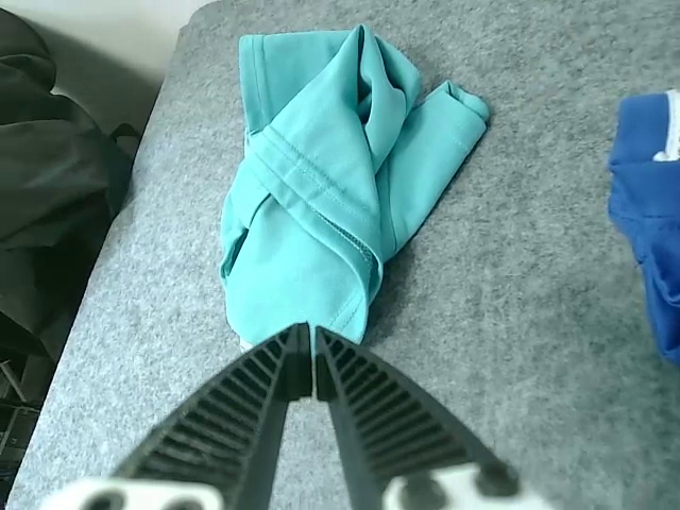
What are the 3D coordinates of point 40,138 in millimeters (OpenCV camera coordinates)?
(-262, -103, 424)

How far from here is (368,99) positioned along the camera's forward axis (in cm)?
27.2

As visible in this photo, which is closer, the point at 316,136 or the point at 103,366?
the point at 316,136

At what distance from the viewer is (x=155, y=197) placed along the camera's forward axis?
444 mm

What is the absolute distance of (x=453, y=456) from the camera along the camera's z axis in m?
0.083

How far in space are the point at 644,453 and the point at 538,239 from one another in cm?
9.4

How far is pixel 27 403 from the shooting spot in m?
1.458

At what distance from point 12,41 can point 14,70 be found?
0.233 feet

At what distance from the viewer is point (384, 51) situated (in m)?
0.278

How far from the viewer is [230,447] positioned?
86 millimetres

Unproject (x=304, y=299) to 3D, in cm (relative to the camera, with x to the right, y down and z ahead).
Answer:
(-1.7, 2.2, 24.7)

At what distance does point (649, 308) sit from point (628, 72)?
12.1cm

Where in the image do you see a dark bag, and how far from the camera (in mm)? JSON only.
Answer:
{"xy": [52, 181], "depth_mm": 419}

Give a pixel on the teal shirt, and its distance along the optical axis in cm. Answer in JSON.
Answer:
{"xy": [330, 181], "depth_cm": 25.8}

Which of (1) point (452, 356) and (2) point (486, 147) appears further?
(2) point (486, 147)

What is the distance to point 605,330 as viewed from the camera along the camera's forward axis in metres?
0.191

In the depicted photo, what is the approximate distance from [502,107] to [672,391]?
0.160 m

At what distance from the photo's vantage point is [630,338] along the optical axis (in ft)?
0.607

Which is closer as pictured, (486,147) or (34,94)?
(486,147)
